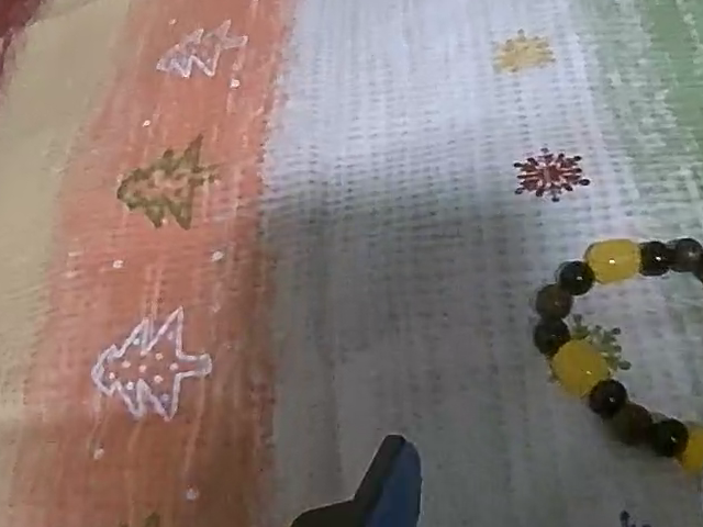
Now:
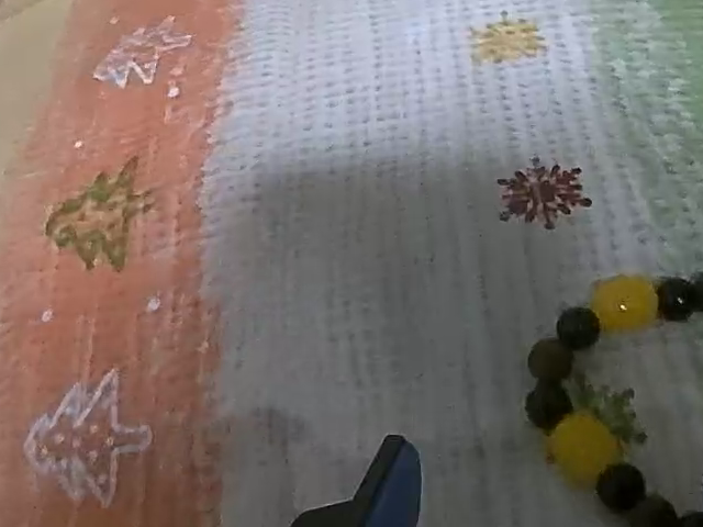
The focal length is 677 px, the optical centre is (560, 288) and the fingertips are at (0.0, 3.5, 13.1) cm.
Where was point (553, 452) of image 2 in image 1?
[554, 372]
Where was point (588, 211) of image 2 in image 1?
[586, 189]
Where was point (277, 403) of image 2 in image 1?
[324, 333]
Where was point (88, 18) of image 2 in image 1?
[146, 17]
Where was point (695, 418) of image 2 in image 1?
[669, 351]
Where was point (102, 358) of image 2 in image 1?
[169, 298]
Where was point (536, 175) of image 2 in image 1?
[545, 160]
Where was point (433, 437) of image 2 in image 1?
[454, 363]
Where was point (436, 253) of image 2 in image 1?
[461, 219]
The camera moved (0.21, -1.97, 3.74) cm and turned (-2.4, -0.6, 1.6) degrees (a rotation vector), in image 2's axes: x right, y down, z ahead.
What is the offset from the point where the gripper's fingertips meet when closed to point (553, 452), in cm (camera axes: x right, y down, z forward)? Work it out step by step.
Same point in image 1: (554, 372)
Lens distortion: small
Without the rotation = (554, 372) rotated by (2.4, 0.6, -1.6) degrees = (563, 343)
Disparity in y = 343 - 452 = -109 px
Pixels from centre = 343 - 288 = 55 px
Depth = (focal length * move down - pixels from centre * move ahead) / disparity = (677 * (-1.97) - 55 * 3.74) / (-109) = (-1333.69 - 205.7) / (-109) = -1539.39 / (-109) = 14.1 cm
Right of the camera = (x - centre x) * depth / focal length = (553 - 560) * 14.1 / 677 = -0.1 cm
Down from the camera = (y - centre y) * depth / focal length = (452 - 288) * 14.1 / 677 = 3.4 cm
From the fingertips = (right, down, depth) - fingertips = (-0.1, 3.4, 14.1) - (0.0, 3.5, 13.1) = (-0.1, -0.1, 1.0) cm
Between the fingers? maybe
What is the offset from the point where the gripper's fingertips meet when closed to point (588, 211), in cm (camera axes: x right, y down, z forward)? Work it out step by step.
Same point in image 1: (586, 189)
Lens distortion: small
Without the rotation = (586, 189) rotated by (2.4, 0.6, -1.6) degrees = (590, 159)
Disparity in y = 159 - 211 = -52 px
Pixels from centre = 159 - 288 = -129 px
Depth = (focal length * move down - pixels from centre * move ahead) / disparity = (677 * (-1.97) - (-129) * 3.74) / (-52) = (-1333.69 - (-482.46)) / (-52) = -851.23 / (-52) = 16.4 cm
Right of the camera = (x - centre x) * depth / focal length = (588 - 560) * 16.4 / 677 = 0.7 cm
Down from the camera = (y - centre y) * depth / focal length = (211 - 288) * 16.4 / 677 = -1.9 cm
From the fingertips = (right, down, depth) - fingertips = (0.7, -1.9, 16.4) - (0.0, 3.5, 13.1) = (0.7, -5.4, 3.3) cm
Between the fingers? no
